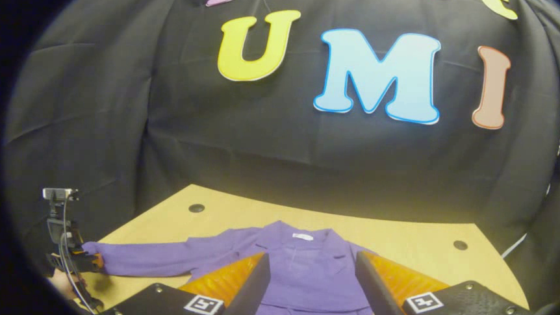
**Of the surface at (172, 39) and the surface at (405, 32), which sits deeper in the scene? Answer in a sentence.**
The surface at (172, 39) is further.

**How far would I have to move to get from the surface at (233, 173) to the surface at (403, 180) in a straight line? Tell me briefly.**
Estimated: 22.2 inches.

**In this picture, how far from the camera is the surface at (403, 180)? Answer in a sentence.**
It's roughly 20.6 inches from the lens.

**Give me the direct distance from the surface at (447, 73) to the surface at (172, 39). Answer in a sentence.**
I'd say 43.0 inches.

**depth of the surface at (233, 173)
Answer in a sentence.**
The camera is 28.8 inches from the surface at (233, 173).

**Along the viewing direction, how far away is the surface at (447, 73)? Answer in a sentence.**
Its depth is about 15.2 inches.

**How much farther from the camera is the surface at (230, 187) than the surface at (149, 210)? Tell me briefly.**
About 6.9 inches.

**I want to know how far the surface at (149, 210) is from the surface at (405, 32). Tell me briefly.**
Approximately 39.7 inches.

